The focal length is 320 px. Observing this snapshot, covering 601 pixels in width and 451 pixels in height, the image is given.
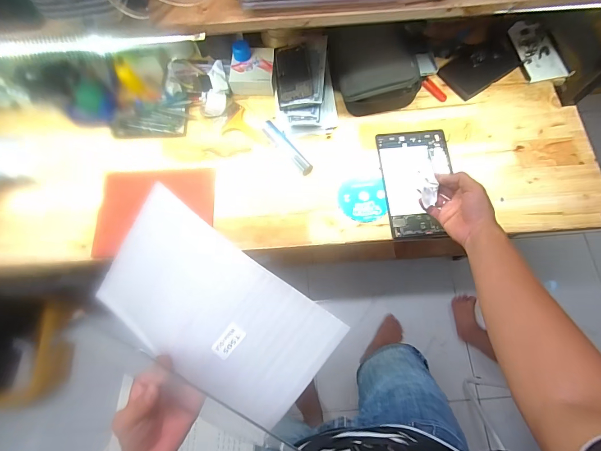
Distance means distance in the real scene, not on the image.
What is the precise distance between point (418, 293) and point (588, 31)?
1.185m

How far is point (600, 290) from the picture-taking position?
4.146 feet

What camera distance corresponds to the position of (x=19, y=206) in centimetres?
88.4

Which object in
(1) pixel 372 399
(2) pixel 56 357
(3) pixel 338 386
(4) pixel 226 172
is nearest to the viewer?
(1) pixel 372 399

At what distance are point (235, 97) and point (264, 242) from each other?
0.361 meters

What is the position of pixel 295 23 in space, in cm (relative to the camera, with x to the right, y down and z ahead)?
(-0.8, -29.6, 47.2)

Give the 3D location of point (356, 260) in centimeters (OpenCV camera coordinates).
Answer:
(21.5, 13.3, 124.1)

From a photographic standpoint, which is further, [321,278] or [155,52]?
[321,278]

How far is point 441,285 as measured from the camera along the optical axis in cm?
120.8

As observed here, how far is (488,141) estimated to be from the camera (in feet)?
2.344

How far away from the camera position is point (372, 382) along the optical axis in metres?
0.697

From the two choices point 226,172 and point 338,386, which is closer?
point 226,172

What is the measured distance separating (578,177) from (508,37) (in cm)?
36.6

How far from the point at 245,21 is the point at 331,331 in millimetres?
442

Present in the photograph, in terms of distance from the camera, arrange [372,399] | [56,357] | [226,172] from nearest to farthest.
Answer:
[372,399] < [226,172] < [56,357]

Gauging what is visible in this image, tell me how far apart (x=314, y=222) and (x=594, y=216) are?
22.59 inches

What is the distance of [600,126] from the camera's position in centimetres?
155.8

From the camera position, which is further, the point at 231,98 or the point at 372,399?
the point at 231,98

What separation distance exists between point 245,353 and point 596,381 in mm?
331

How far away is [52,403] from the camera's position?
1404 mm

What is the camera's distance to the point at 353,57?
74.6cm

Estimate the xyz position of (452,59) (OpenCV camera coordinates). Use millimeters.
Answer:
(362, -395, 766)

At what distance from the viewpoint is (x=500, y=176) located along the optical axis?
696 millimetres
